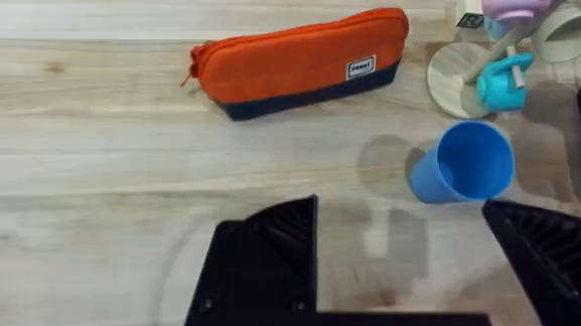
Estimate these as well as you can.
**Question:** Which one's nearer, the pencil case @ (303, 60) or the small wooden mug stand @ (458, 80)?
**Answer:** The pencil case

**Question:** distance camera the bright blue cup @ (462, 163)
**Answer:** 408 mm

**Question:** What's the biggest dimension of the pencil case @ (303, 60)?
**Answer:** 234 mm

